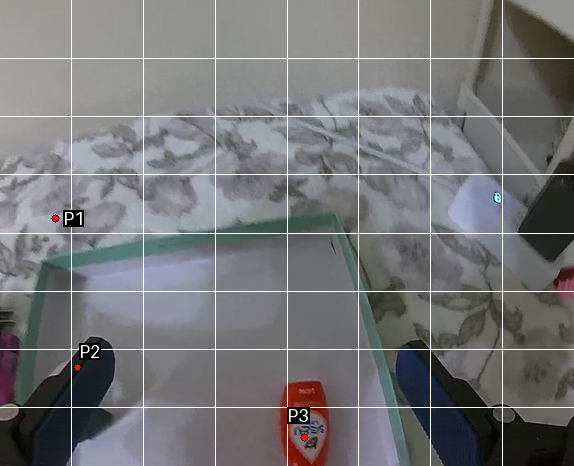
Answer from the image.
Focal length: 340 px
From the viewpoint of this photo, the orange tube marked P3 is 6 in away.
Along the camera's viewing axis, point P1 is 11 in out.
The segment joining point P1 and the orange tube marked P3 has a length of 12 in.
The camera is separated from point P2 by 3 in.
